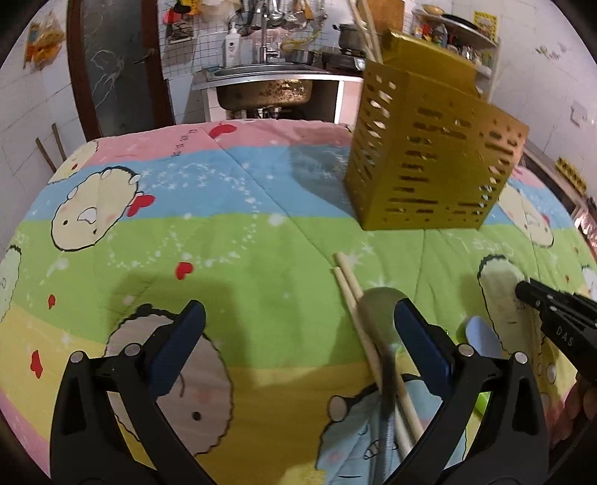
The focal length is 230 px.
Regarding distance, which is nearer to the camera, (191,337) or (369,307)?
(191,337)

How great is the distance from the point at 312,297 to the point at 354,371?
5.4 cm

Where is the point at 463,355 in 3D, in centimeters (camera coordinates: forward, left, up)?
(5.8, -5.9, -4.2)

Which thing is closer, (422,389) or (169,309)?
(422,389)

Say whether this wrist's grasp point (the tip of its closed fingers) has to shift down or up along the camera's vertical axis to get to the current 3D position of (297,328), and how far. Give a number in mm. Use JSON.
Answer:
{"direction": "down", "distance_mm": 19}

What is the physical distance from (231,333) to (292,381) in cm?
4.5

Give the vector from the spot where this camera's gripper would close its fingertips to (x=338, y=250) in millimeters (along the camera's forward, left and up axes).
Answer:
(40, -30, 25)

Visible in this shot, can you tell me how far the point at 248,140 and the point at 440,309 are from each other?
27.3 centimetres

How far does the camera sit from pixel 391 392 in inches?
3.92

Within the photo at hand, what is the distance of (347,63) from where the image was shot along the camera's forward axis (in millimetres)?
885

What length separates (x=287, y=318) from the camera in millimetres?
134

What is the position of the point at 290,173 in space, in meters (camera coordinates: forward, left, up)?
(0.225, 0.008, 0.064)

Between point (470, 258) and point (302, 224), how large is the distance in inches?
6.18

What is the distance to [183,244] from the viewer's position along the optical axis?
16.4 cm

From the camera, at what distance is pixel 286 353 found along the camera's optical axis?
0.392 ft

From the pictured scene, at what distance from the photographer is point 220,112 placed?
867mm

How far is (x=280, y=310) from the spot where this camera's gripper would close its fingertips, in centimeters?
1.6

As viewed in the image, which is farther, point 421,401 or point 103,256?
point 103,256

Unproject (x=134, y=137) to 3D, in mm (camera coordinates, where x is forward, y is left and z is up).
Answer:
(295, 283, 173)

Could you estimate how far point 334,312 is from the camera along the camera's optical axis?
138mm

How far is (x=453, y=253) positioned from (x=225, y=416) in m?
0.21

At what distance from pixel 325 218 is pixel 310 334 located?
9.7 centimetres

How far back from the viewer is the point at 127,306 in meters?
0.12

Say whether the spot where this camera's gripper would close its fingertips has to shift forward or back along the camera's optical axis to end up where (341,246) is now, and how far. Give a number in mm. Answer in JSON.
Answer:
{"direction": "forward", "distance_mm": 42}

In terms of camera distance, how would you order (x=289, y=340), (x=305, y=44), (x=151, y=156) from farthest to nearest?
(x=305, y=44)
(x=151, y=156)
(x=289, y=340)

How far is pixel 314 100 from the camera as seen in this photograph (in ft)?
3.26

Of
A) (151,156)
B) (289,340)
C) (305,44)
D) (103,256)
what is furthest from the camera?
(305,44)
